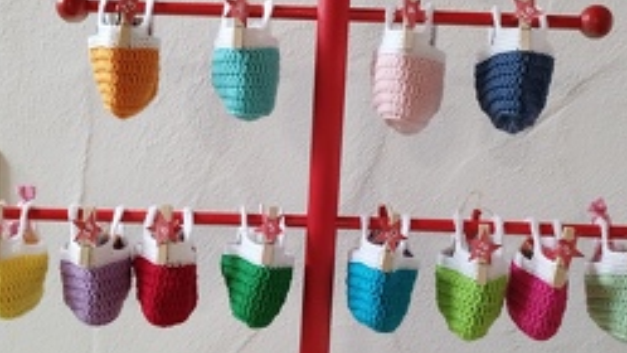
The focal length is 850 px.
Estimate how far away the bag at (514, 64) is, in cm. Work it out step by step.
Edges: (530, 0), (501, 131)
Physical size ≈ 10.7 cm
Apparent size = √((530 − 501)² + (131 − 0)²) = 134 px
Depth = focal length × physical size ÷ apparent size = 850 × 10.7 ÷ 134 = 67.9 cm
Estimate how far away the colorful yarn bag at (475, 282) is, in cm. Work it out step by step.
Edges: (475, 209), (474, 341)
Physical size ≈ 11.1 cm
Apparent size = √((475 − 474)² + (341 − 209)²) = 132 px
Depth = focal length × physical size ÷ apparent size = 850 × 11.1 ÷ 132 = 71.5 cm
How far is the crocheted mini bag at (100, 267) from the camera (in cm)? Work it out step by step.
Edges: (90, 209), (90, 326)
Physical size ≈ 9.6 cm
Apparent size = 326 − 209 = 117 px
Depth = focal length × physical size ÷ apparent size = 850 × 9.6 ÷ 117 = 69.7 cm
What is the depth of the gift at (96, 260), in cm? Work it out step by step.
Edges: (91, 209), (91, 326)
Physical size ≈ 9.6 cm
Apparent size = 326 − 209 = 117 px
Depth = focal length × physical size ÷ apparent size = 850 × 9.6 ÷ 117 = 69.7 cm
